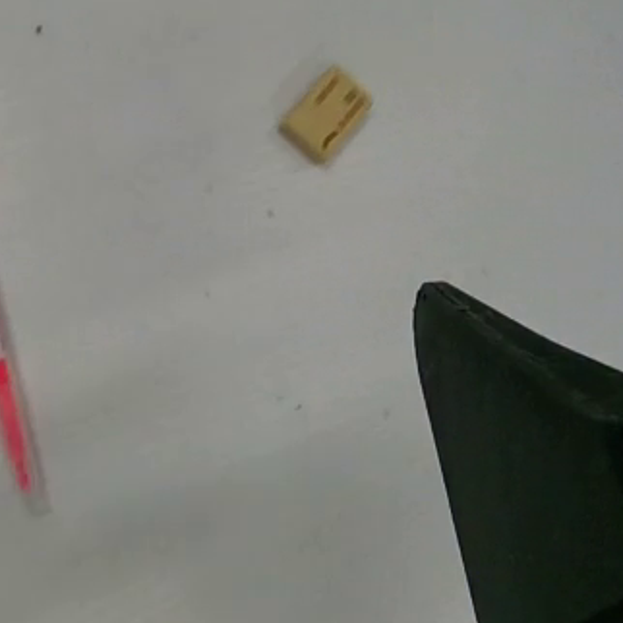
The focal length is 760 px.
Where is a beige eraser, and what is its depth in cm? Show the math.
Pixel: (329, 113)
Edges: (298, 148), (356, 83)
Size in pixels = √((356 - 298)² + (148 - 83)²) = 87 px
Actual size ≈ 3.5 cm
Depth = focal length · actual size / size in pixels = 760 · 3.5 / 87 = 30.6 cm
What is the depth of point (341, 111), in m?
0.29
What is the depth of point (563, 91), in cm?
32.7
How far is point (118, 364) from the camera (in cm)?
26.7
